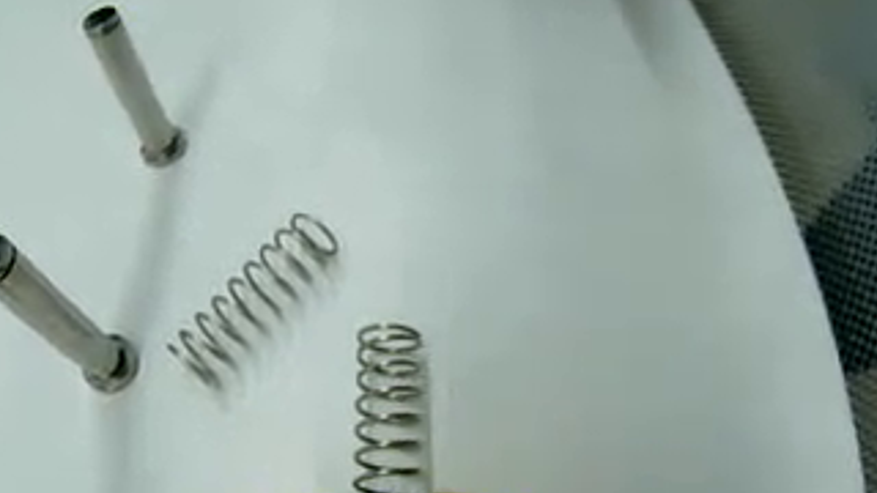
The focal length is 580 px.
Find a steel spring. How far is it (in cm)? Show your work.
Position in the image: (390, 349)
Opposite edges: (354, 434), (426, 434)
Span in the image = 426 - 354 = 72 px
True span ≈ 1.7 cm
Distance from the camera = focal length · true span / span in the image = 580 · 1.7 / 72 = 13.7 cm
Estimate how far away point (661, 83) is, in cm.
19.5
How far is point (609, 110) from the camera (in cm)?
18.8
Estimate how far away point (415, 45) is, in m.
0.216
